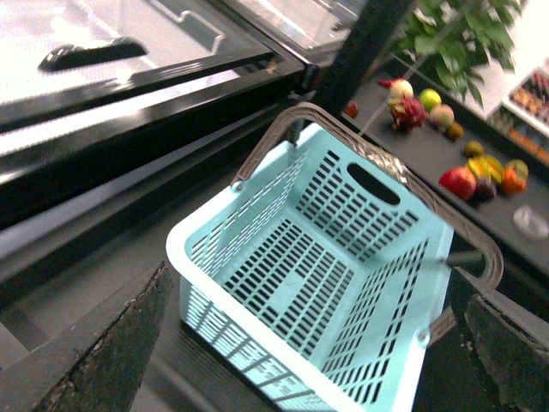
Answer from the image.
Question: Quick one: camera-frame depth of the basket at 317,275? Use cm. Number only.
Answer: 62.4

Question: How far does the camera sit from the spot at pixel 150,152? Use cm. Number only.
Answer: 51.7

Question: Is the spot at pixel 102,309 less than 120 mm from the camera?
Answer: Yes

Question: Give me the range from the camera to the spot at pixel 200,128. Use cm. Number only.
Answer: 59.7

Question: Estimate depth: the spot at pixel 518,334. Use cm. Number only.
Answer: 7.5

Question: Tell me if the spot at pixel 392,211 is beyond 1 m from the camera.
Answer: No

